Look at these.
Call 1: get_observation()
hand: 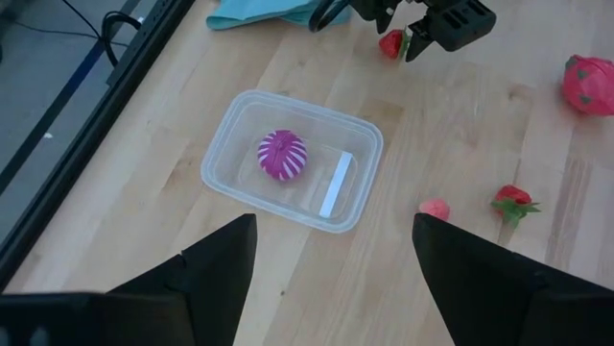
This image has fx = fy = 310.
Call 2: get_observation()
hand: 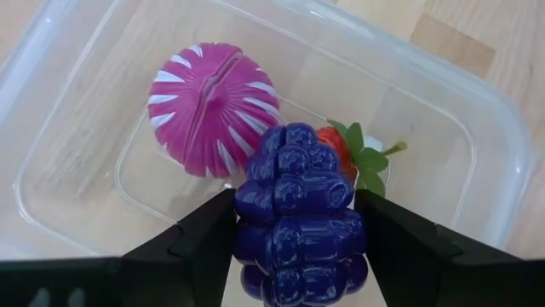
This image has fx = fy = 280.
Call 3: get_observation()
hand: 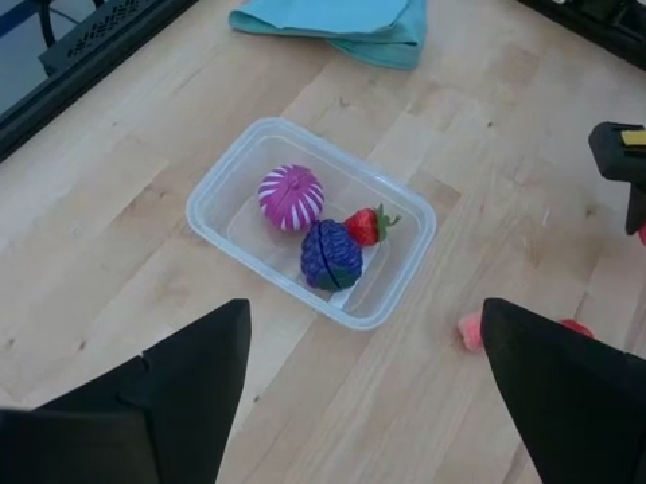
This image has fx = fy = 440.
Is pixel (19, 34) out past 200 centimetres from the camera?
no
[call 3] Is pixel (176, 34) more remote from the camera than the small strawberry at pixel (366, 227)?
yes
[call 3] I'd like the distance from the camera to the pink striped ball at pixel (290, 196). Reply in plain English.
Somewhere near 34.9 centimetres.
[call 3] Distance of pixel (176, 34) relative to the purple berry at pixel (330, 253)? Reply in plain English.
~29.9 centimetres
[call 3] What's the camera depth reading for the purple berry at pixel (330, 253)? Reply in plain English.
33.4 centimetres from the camera.
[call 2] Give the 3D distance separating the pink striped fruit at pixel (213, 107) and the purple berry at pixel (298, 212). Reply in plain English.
I get 4.9 centimetres.
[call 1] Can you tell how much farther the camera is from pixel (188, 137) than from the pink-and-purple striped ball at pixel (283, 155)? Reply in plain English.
Roughly 6.8 centimetres farther from the camera.
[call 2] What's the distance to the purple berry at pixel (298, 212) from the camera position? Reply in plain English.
Close to 8.4 centimetres.
